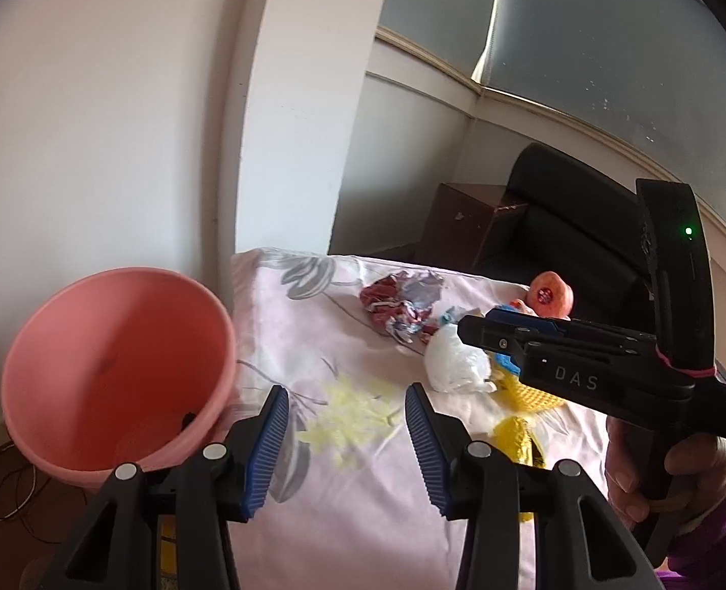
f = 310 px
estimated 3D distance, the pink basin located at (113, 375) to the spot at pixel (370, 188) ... 108.2 cm
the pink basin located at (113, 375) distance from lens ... 27.7 cm
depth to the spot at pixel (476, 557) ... 4.1 cm
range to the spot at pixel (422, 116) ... 112.9 cm
